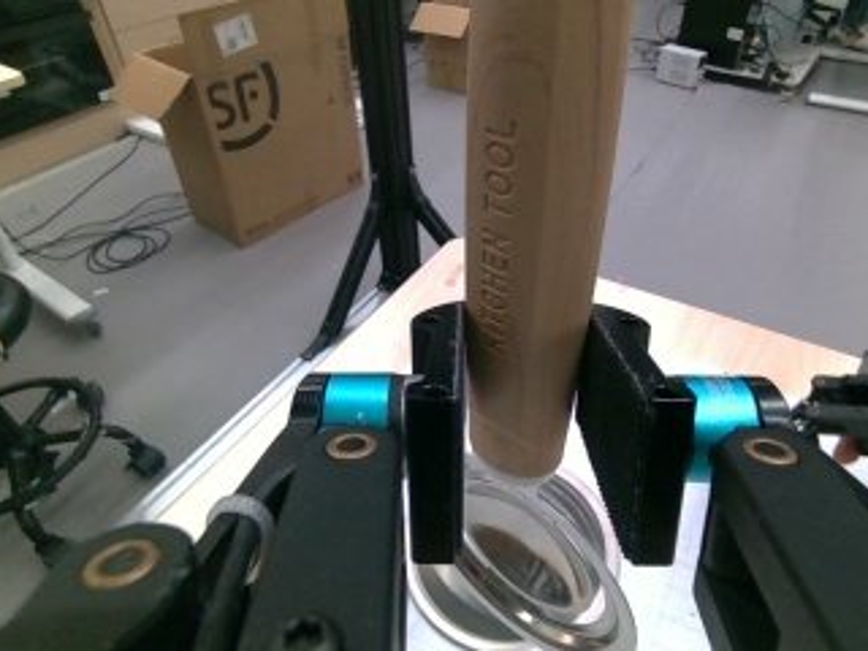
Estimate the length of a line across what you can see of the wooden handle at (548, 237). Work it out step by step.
Actual size ~ 2.0 cm
Edge pixels: (467, 236), (600, 239)
Size in the image = sqrt((600 - 467)**2 + (239 - 236)**2) = 133 px
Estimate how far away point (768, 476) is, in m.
0.065
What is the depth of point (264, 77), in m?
1.580
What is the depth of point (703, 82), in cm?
273.7
